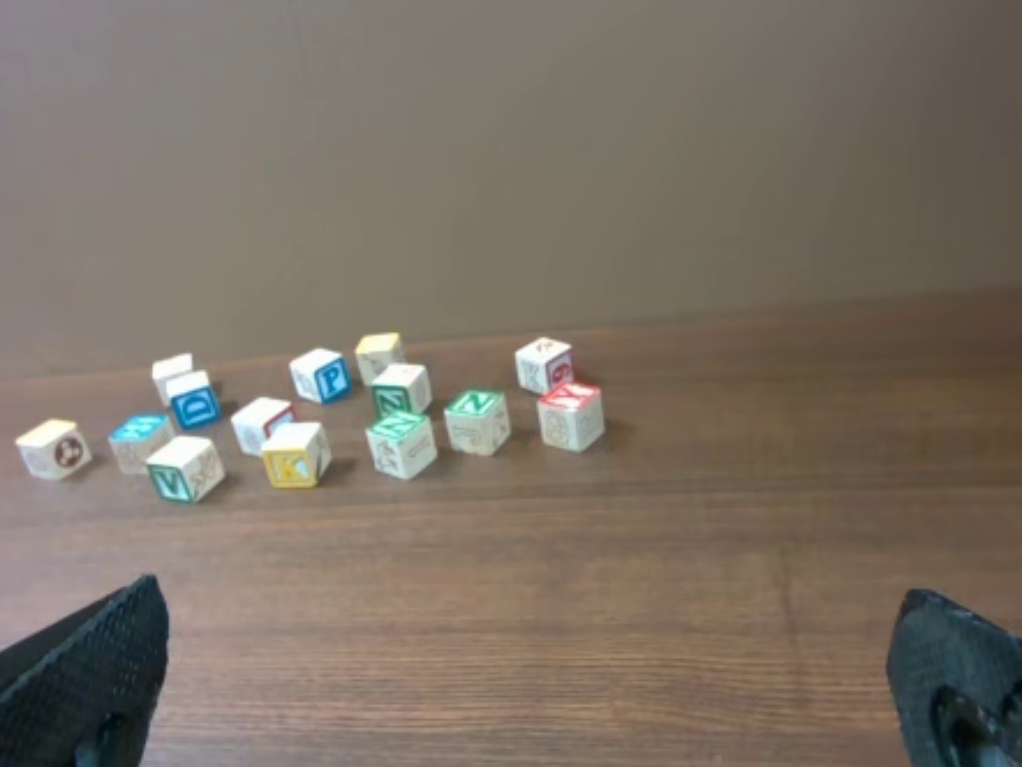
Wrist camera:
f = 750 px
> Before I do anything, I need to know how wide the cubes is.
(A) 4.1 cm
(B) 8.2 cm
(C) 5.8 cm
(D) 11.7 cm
(A)
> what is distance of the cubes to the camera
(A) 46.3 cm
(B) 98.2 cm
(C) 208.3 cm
(A)
